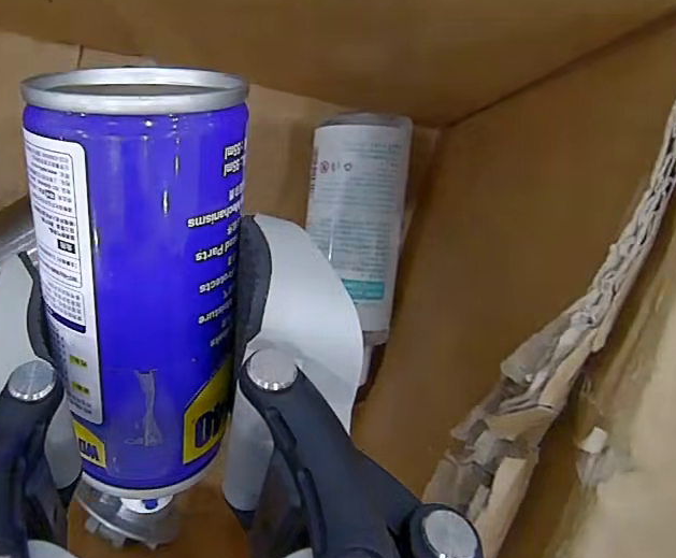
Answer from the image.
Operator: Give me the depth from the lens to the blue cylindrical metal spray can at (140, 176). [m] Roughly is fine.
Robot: 0.08 m
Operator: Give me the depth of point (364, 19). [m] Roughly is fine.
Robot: 0.14 m
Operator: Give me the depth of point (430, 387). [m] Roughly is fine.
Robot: 0.18 m
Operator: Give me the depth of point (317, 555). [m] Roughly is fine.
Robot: 0.07 m
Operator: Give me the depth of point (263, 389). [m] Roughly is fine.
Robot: 0.09 m
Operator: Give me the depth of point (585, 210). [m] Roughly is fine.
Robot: 0.13 m
